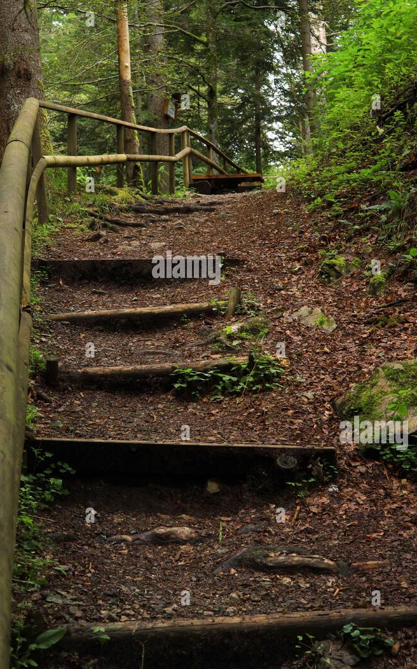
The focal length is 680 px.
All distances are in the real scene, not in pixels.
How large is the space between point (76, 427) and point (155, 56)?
12.7 metres

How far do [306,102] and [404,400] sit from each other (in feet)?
58.4

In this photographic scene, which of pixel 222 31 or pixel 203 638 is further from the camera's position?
pixel 222 31

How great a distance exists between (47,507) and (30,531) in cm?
33

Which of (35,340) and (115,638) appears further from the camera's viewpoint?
(35,340)

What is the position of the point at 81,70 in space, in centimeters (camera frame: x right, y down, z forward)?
(-282, -584, 1471)

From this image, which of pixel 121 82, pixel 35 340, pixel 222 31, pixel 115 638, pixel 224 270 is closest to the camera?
pixel 115 638

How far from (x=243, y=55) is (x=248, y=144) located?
408cm

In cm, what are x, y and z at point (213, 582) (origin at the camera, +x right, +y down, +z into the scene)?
(2, 107, 302)

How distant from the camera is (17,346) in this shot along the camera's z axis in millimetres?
2287

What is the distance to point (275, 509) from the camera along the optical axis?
3.60 m

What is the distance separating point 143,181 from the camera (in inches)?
469

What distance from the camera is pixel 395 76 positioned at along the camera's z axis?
351 inches

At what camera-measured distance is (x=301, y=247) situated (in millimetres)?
7371

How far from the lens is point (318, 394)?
4625mm

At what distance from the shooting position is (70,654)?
2.46 metres

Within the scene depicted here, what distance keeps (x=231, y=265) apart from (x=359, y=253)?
1.33 m

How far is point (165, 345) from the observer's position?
17.6 ft

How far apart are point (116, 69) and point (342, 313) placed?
38.2ft

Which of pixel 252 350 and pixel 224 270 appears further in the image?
pixel 224 270

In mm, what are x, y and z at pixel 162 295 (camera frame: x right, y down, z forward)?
(-443, -377, 6525)

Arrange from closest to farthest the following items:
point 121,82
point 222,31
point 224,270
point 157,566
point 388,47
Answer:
1. point 157,566
2. point 224,270
3. point 388,47
4. point 121,82
5. point 222,31

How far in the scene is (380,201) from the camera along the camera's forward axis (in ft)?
23.3
